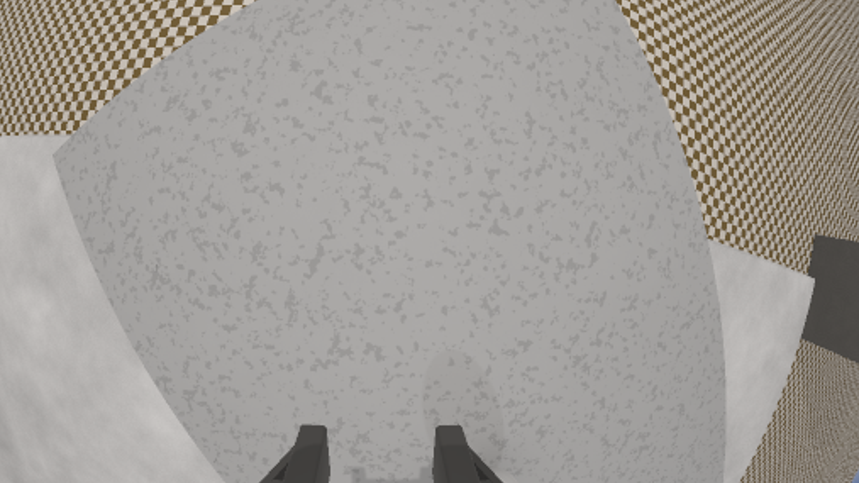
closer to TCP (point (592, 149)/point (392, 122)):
point (392, 122)
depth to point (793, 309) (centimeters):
19.6
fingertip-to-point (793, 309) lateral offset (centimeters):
right by 33.1
